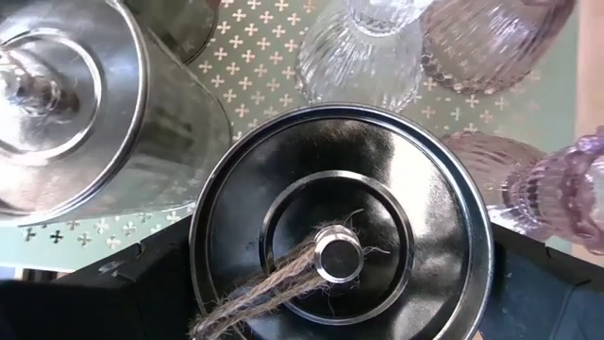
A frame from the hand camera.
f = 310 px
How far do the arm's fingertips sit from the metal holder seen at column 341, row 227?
0.031 meters
